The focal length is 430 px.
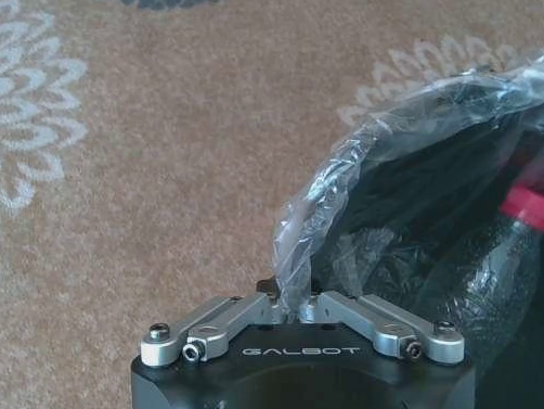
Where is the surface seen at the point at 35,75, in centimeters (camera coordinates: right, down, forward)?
(-29.7, -16.2, 52.1)

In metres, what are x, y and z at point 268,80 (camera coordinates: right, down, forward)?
(-0.005, -0.164, 0.560)

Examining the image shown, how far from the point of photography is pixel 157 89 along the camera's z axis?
53.4 centimetres

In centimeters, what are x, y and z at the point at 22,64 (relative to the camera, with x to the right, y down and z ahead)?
(-31.7, -17.8, 52.5)

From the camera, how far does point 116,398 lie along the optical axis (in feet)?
1.294

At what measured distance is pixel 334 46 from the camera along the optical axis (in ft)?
1.960

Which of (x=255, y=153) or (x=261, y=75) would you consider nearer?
(x=255, y=153)

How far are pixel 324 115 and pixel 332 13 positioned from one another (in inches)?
7.28

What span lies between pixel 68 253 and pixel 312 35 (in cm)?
42.9

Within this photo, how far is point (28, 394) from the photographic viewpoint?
38.7 cm

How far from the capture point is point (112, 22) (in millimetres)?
569

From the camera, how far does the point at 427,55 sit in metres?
0.610

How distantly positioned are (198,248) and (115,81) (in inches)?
9.73

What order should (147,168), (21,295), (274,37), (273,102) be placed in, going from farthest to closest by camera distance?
(274,37) > (273,102) > (147,168) > (21,295)

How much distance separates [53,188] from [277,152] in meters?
0.259

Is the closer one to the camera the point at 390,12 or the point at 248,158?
the point at 248,158

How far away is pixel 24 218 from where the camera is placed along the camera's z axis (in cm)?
44.9

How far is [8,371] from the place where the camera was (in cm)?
39.2

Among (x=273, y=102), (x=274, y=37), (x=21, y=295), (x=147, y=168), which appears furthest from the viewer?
(x=274, y=37)

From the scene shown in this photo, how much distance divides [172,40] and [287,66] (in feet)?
0.525

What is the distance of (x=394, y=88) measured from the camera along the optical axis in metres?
0.581

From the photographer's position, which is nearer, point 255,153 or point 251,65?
point 255,153

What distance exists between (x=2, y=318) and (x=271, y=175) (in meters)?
0.313
